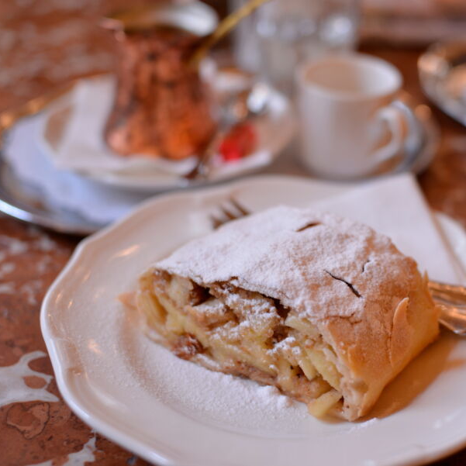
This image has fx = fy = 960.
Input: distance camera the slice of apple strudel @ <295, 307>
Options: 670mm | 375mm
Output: 375mm
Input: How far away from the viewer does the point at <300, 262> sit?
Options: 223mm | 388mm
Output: 388mm
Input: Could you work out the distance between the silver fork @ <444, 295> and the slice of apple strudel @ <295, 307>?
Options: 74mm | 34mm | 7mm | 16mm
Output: 74mm
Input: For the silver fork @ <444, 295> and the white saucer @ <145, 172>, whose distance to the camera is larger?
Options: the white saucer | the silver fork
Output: the white saucer
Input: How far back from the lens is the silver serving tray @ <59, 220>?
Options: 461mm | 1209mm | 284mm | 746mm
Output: 461mm
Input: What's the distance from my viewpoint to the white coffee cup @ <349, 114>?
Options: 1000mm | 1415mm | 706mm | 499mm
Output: 499mm
